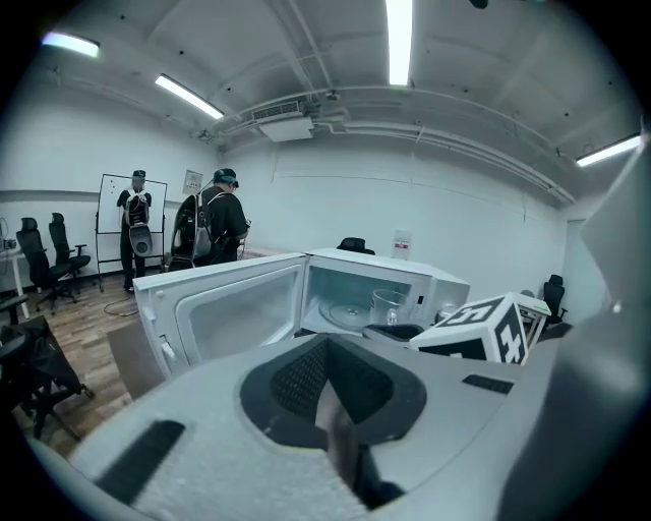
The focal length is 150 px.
- the spot at pixel <335, 128> camera range (m): 2.05
- depth reading for the spot at pixel <335, 219> (m): 2.59
- measured depth of the spot at pixel <392, 126> (m): 1.68
- distance from camera to the spot at pixel <375, 179> (m): 2.35
- depth of the spot at pixel <308, 236> (m): 2.75
